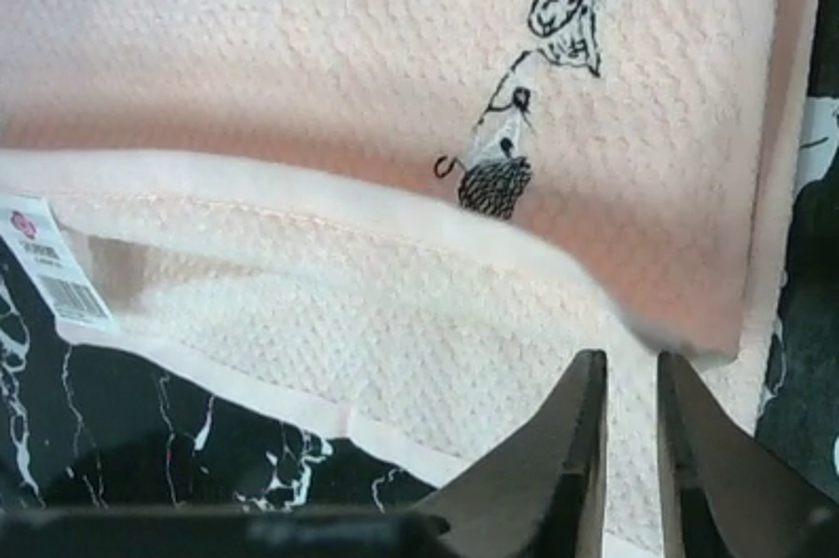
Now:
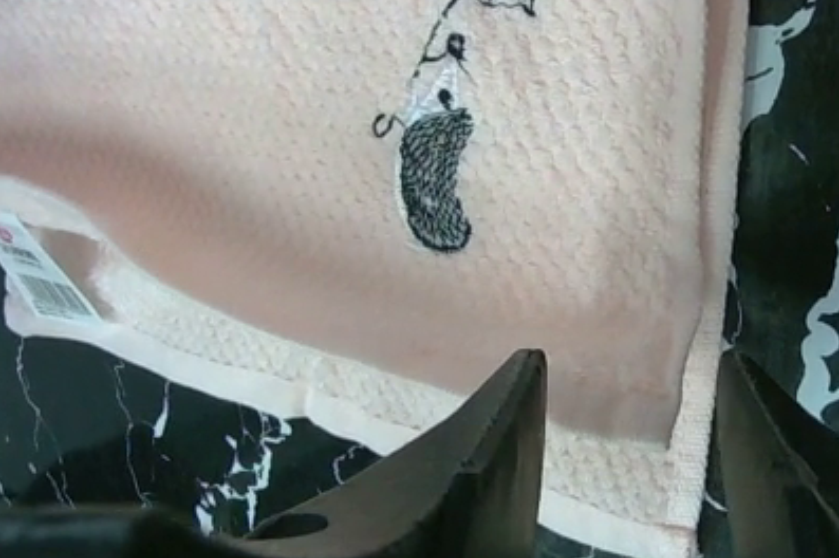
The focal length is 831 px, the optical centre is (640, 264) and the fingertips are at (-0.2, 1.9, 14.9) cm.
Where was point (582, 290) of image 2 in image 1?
[629, 335]
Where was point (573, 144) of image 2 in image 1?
[629, 198]
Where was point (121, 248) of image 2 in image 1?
[179, 266]
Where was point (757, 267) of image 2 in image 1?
[803, 323]
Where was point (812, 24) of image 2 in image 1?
out of view
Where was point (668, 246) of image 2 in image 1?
[714, 299]
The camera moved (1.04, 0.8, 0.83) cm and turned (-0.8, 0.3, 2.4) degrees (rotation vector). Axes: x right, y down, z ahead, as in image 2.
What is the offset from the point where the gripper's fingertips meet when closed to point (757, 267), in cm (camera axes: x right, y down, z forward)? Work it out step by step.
Same point in image 1: (803, 323)
Lens distortion: small
Without the rotation = (803, 323) rotated by (0.8, -0.3, -2.4) degrees = (800, 305)
Shift in x = 800 - 757 = 43 px
Pixels from centre = 800 - 640 = 160 px
Depth = (focal length * move right - pixels from centre * move ahead) / shift = (831 * 1.04 - 160 * 0.83) / 43 = (864.24 - 132.8) / 43 = 731.44 / 43 = 17.0 cm
Right of the camera = (x - centre x) * depth / focal length = (757 - 640) * 17.0 / 831 = 2.4 cm
Down from the camera = (y - centre y) * depth / focal length = (267 - 264) * 17.0 / 831 = 0.1 cm
Offset = (right, down, depth) - fingertips = (2.4, 0.1, 17.0) - (-0.2, 1.9, 14.9) = (2.6, -1.8, 2.1) cm
Between the fingers? no
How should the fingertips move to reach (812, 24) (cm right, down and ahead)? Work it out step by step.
Same point in image 1: out of view, so can't triangulate
Depth ~ 15.2 cm
Right of the camera = (x - centre x) * depth / focal length = (812 - 640) * 15.2 / 831 = 3.1 cm
Down from the camera = (y - centre y) * depth / focal length = (24 - 264) * 15.2 / 831 = -4.4 cm
Offset = (right, down, depth) - fingertips = (3.1, -4.4, 15.2) - (-0.2, 1.9, 14.9) = (3.3, -6.3, 0.3) cm
Between the fingers? no
